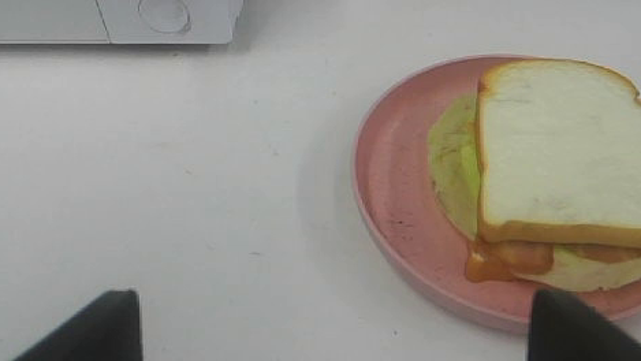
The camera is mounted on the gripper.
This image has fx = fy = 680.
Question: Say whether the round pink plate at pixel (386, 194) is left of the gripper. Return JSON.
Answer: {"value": false}

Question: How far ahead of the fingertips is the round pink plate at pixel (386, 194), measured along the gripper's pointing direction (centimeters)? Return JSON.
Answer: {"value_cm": 29.8}

